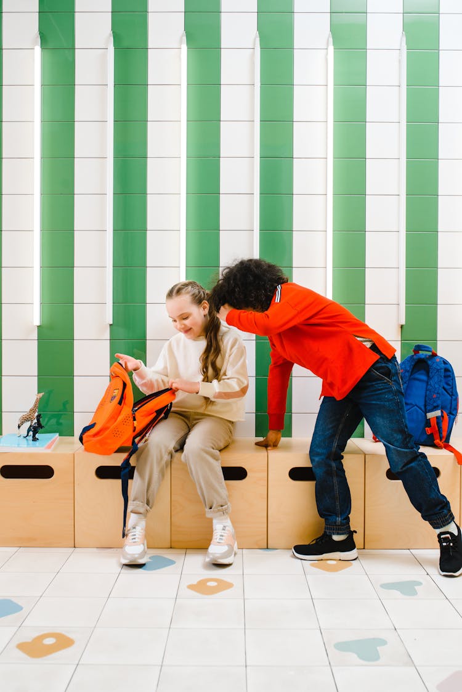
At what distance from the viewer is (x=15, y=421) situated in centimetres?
278

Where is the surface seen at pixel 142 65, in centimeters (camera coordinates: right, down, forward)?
(-43, -136, 274)

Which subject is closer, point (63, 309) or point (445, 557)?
point (445, 557)

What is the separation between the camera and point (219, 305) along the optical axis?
2.24m

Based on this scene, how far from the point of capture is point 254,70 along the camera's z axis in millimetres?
2725

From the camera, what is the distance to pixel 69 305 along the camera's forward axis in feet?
9.12

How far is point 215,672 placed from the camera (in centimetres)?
146

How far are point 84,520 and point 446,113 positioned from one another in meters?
2.53

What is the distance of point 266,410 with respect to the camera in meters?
2.78

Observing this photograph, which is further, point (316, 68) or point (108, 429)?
point (316, 68)

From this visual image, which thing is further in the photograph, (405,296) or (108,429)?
(405,296)

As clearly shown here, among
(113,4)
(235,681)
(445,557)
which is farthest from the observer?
(113,4)

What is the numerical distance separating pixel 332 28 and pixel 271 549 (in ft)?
7.98

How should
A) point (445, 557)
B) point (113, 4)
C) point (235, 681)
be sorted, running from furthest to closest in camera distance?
point (113, 4)
point (445, 557)
point (235, 681)

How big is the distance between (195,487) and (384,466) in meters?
0.79

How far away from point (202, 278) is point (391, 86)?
4.28ft

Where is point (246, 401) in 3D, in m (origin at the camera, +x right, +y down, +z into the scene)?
(0.07, 0.27, 2.77)

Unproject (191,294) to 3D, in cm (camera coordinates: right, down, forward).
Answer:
(-17, -22, 248)

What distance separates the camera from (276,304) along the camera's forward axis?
2129 mm

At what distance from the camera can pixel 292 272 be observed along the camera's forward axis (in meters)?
2.78

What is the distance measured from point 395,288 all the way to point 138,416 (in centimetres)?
142

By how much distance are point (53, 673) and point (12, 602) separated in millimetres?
474

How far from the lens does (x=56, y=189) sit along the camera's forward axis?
2.77m
